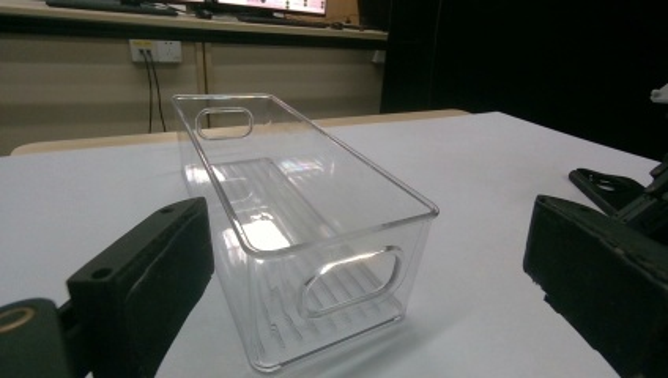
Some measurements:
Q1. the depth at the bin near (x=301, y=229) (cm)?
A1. 28.1 centimetres

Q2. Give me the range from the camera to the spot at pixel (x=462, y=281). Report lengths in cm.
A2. 23.9 centimetres

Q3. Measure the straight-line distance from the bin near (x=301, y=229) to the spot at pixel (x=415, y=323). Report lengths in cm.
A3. 11.9 centimetres

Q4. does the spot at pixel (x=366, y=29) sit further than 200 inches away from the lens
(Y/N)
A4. N

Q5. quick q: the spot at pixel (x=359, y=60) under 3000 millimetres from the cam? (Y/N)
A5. Y

